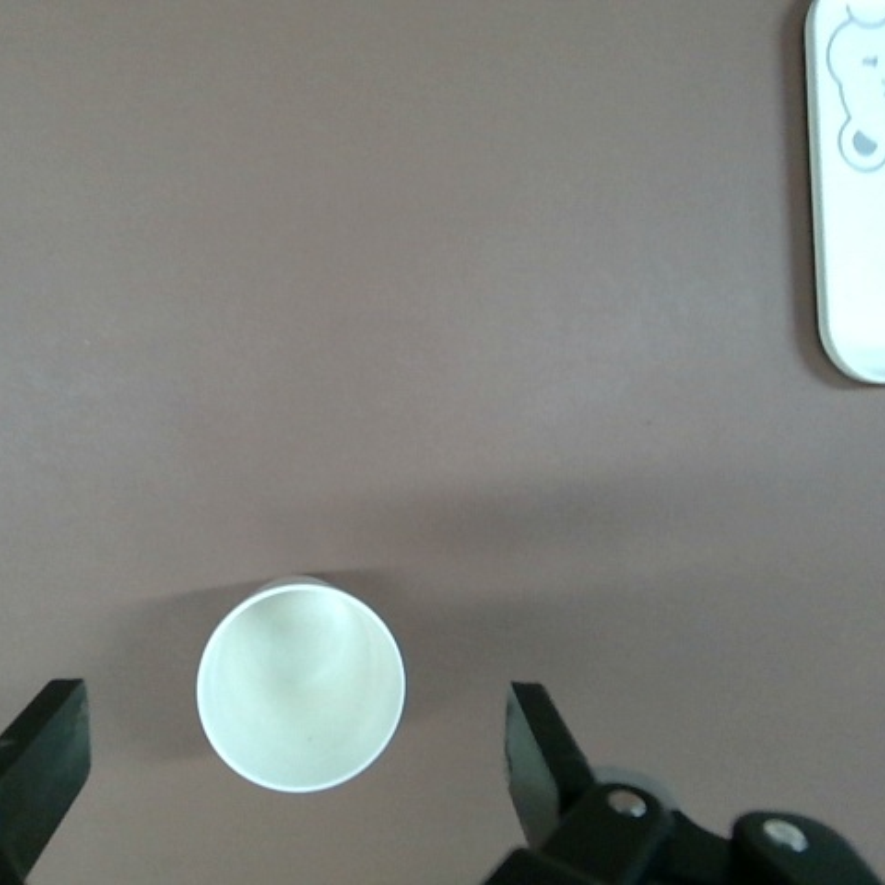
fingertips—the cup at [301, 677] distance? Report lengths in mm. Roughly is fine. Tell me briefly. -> Distance from the fingertips to the cup at [301, 677]: 181 millimetres.
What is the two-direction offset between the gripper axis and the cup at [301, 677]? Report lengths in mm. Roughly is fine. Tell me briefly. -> Move 9 millimetres to the left and 61 millimetres down.
